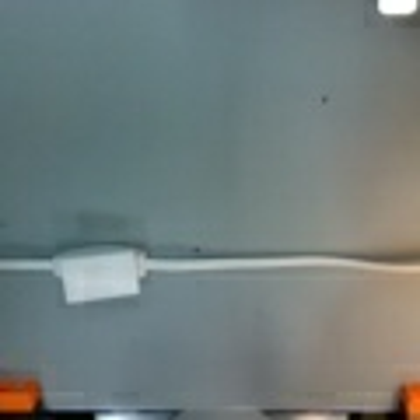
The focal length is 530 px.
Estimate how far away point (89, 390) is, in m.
0.389
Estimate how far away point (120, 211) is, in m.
0.337
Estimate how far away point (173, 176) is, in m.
0.329
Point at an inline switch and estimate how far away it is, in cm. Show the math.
Position in the image: (96, 274)
Edge pixels: (62, 277), (145, 267)
Span in the image = sqrt((145 - 62)^2 + (277 - 267)^2) = 84 px
True span: about 5.0 cm
Depth = focal length * true span / span in the image = 530 * 5.0 / 84 = 31.5 cm
